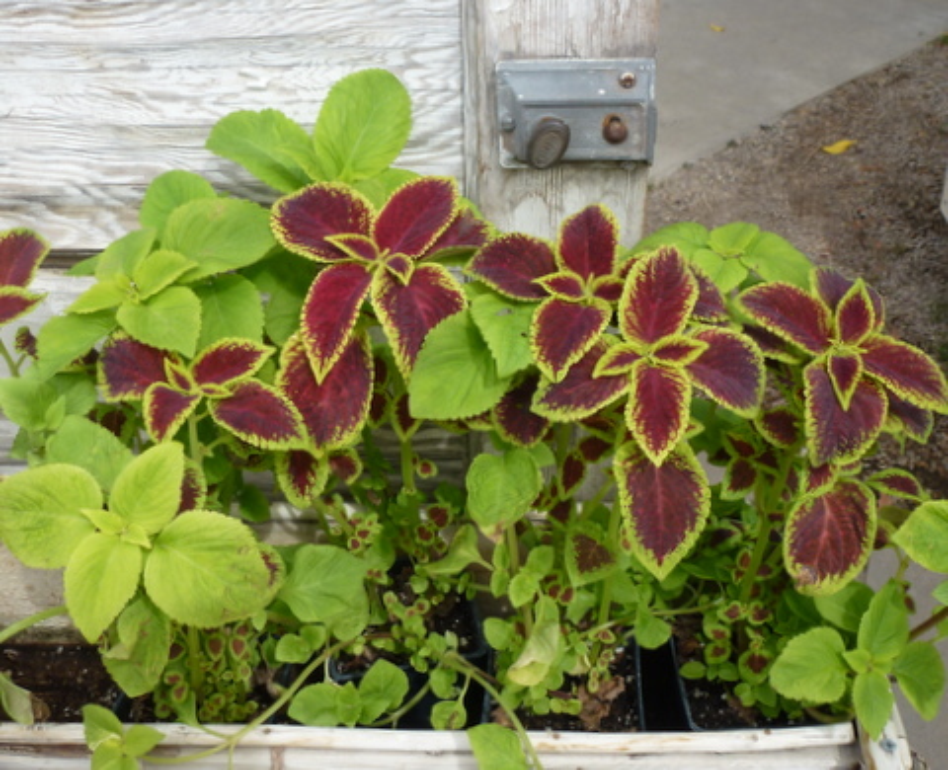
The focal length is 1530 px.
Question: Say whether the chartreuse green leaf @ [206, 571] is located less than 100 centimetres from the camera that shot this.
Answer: Yes.

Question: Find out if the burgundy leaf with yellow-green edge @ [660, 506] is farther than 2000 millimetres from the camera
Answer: No.

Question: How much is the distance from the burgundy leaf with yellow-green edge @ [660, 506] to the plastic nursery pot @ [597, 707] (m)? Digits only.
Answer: 0.196

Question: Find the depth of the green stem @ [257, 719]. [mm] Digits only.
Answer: 837

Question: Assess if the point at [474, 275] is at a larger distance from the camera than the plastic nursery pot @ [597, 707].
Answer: No.

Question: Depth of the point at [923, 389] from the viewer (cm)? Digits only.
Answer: 76.2

